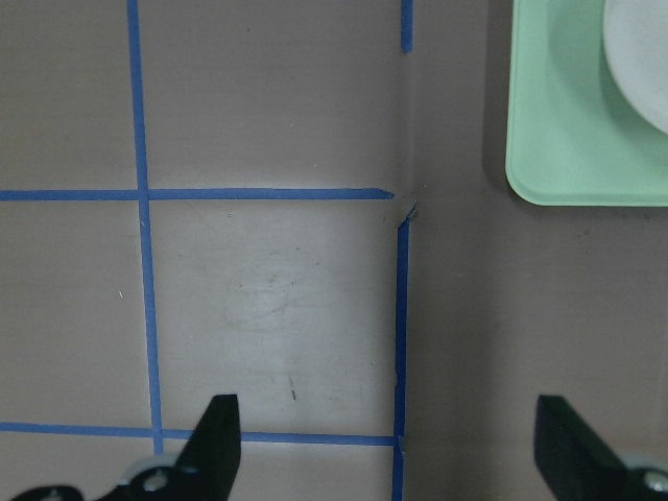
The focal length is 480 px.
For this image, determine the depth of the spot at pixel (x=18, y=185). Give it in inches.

It's 17.8 in away.

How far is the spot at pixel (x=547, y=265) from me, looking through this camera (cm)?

Its depth is about 43.4 cm.

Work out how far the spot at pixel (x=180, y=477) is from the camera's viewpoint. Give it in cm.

It's roughly 10.7 cm from the lens.

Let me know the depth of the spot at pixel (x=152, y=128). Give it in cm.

Roughly 43.8 cm.

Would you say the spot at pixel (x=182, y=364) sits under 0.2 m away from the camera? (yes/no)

No.

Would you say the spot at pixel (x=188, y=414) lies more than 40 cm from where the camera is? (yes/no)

Yes.

